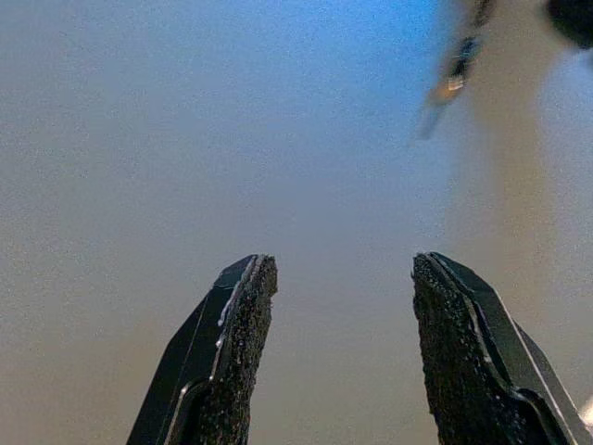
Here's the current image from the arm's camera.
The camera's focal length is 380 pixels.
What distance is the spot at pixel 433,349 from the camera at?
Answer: 92 millimeters
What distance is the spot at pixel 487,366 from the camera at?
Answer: 69 millimeters
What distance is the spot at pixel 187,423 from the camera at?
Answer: 64 millimeters
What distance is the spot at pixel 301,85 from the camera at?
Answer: 288 millimeters
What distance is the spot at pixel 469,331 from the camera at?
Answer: 75 millimeters
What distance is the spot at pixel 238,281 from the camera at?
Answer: 85 millimeters
